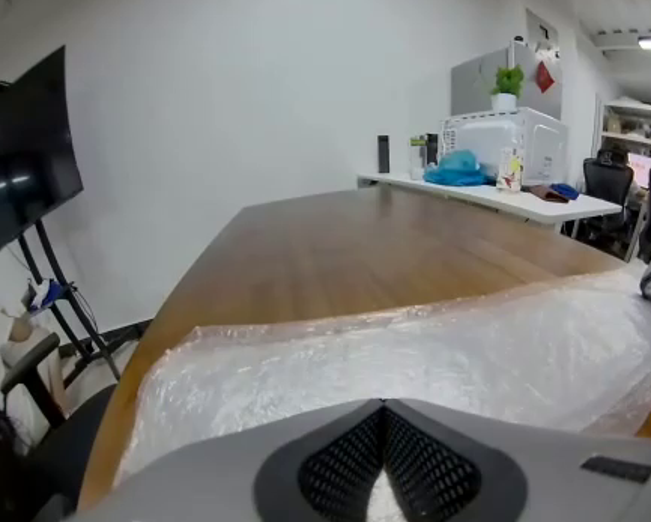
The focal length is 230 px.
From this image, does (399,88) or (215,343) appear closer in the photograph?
(215,343)

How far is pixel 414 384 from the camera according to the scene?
0.11m

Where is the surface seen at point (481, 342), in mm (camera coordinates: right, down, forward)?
(111, 58, 131)

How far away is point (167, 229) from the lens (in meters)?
1.24

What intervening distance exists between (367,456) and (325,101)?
56.06 inches

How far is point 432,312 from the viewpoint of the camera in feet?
0.55

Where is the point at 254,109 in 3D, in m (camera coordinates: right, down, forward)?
(-0.391, -0.785, 1.099)

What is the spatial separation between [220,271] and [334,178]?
3.697 ft

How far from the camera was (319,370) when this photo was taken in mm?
133

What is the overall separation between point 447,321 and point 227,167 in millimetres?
1325

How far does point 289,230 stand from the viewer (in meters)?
0.43

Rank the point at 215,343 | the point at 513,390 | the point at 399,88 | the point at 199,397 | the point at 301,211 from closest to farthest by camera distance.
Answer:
the point at 513,390, the point at 199,397, the point at 215,343, the point at 301,211, the point at 399,88

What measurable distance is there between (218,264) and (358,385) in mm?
287

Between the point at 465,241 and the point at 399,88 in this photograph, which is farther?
the point at 399,88

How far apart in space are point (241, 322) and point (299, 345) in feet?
0.23

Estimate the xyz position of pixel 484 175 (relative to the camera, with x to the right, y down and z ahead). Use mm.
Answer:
(500, -297, 607)

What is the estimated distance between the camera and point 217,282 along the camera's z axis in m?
0.28

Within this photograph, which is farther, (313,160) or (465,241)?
(313,160)

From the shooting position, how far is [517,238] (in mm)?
268

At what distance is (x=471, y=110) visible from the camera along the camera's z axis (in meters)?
1.07

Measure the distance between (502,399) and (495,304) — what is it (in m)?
0.09

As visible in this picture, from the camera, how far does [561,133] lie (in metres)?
0.46

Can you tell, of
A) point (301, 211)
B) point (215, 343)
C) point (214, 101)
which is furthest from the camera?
point (214, 101)
